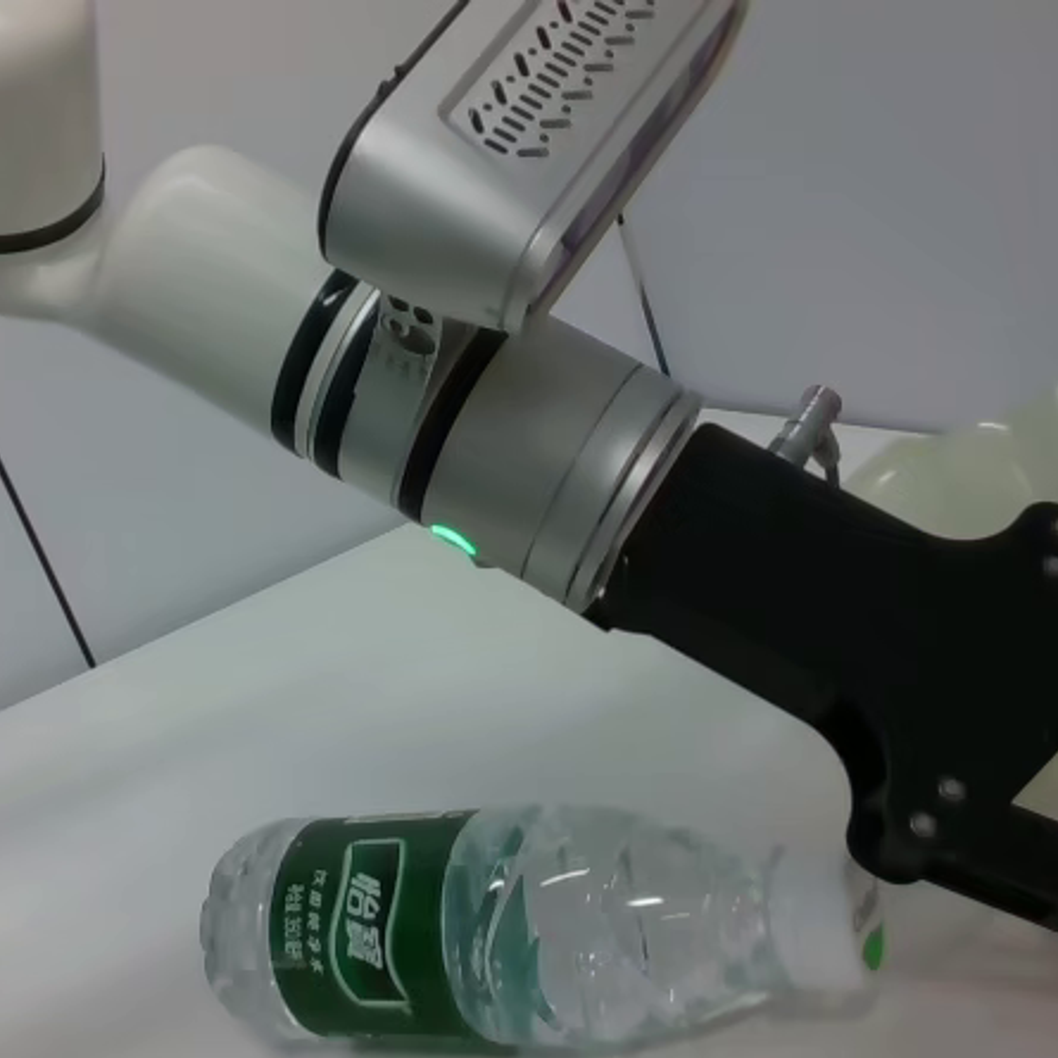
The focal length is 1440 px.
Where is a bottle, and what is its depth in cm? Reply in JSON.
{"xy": [545, 928], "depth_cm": 34.9}
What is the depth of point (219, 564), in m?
0.85
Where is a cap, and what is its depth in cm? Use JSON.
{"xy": [821, 897], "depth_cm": 32.5}
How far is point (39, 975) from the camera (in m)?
0.51
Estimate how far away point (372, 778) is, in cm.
56.4
